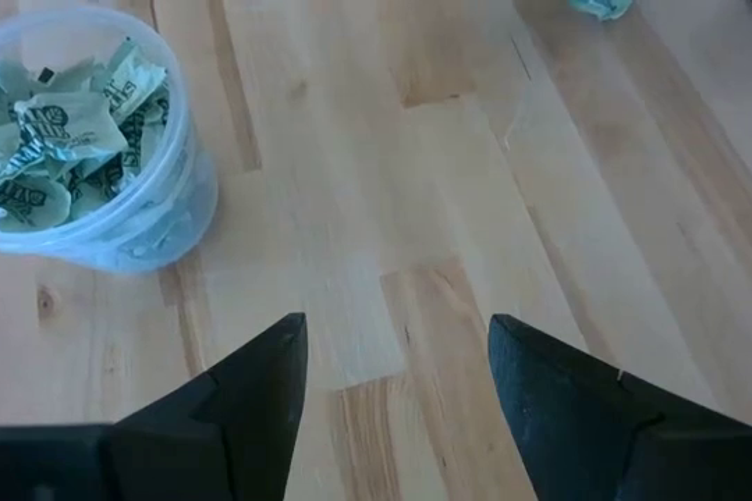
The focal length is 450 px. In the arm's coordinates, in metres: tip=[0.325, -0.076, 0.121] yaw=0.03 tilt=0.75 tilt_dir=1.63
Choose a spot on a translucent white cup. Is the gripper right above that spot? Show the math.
Translucent white cup: at (146, 228)
Spot straight below the gripper: (389, 387)
Gap right in the picture ≈ -0.098 m
Gap up in the picture ≈ 0.056 m
Picture right, in the arm's axes = (cos(yaw), sin(yaw)) = (cos(0.03), sin(0.03)) = (1.000, 0.030)
Picture up, in the arm's axes = (-sin(yaw), cos(yaw)) = (-0.030, 1.000)
Move = gap right * picture right + gap up * picture up = -0.098 * (1.000, 0.030) + 0.056 * (-0.030, 1.000) = (-0.100, 0.053) m
Target = tip + move = (0.325, -0.076) + (-0.100, 0.053) = (0.225, -0.023) m
Length of the move = sqrt((-0.100)^2 + 0.053^2) = 0.113 m
Lined up (within 0.02 m)? 0.113 >= 0.02, so no
